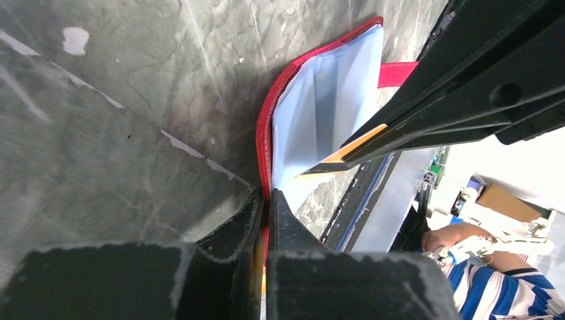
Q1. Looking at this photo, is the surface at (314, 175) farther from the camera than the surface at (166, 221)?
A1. yes

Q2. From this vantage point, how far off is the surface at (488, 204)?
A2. around 2098 millimeters

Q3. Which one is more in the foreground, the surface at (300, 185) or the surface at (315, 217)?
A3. the surface at (300, 185)

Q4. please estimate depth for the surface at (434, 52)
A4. around 118 millimeters

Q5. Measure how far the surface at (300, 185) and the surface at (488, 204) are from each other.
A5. around 2451 millimeters

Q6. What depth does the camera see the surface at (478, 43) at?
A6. around 105 millimeters

